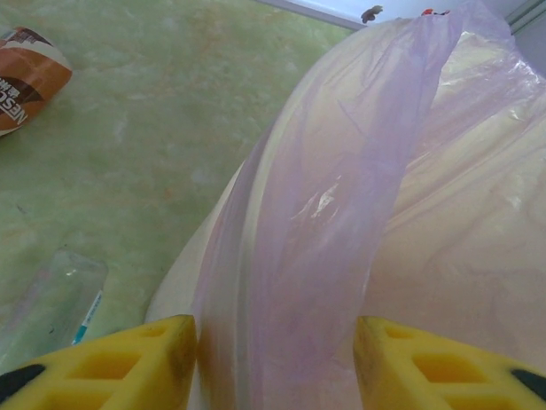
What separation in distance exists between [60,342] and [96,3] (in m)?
0.384

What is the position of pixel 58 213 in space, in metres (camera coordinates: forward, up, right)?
(0.325, -0.008, -0.202)

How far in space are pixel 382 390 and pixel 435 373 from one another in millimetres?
11

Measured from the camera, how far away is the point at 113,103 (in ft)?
1.262

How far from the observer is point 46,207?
32.2 centimetres

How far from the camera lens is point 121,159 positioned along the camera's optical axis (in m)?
0.369

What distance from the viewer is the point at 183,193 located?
15.27 inches

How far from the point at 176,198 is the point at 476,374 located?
352 millimetres

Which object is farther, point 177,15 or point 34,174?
point 177,15

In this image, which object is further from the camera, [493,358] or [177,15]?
[177,15]

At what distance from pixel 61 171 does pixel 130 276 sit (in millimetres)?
123

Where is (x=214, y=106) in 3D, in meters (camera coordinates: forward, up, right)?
(0.445, 0.127, -0.075)

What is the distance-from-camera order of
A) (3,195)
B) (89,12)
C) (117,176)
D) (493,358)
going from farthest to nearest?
1. (89,12)
2. (117,176)
3. (3,195)
4. (493,358)

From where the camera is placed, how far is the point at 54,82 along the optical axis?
12.58 inches

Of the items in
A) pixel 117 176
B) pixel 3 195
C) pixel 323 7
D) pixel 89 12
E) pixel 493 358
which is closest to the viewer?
pixel 493 358

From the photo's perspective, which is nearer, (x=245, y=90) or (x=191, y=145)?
(x=191, y=145)

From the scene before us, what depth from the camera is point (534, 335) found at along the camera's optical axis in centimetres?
21.0

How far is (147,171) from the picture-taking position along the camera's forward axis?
377 mm

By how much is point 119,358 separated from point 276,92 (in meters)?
0.474

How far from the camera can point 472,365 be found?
2.57 inches

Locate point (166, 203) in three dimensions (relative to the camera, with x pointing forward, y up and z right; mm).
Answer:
(376, 1, -115)

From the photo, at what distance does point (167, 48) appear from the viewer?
1.449 feet

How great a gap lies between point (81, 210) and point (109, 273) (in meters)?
0.067
